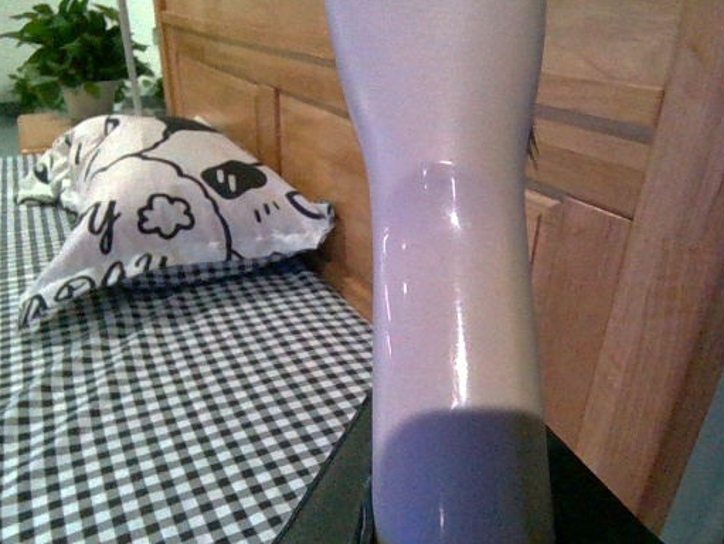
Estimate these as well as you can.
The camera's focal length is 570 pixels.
1. What's the camera depth reading for the wooden headboard at pixel [618, 148]?
A. 372 mm
B. 171 mm
A
2. What's the 3D distance the pale brush handle at pixel [451, 261] to the spot at [325, 325]?
A. 1097 mm
B. 634 mm
B
3. Depth reading at the spot at [353, 523]?
A. 66 mm
B. 138 mm
A
4. Camera-to-pale brush handle at pixel [451, 261] range?
A. 76 mm
B. 50 mm
C. 21 mm
D. 33 mm
A
5. Where along the depth axis is the spot at [325, 325], counting from the camera?
A. 1045 mm
B. 1552 mm
C. 704 mm
C
6. Give the depth of the spot at [505, 119] relative to the camera.
A. 87 mm
B. 123 mm
A
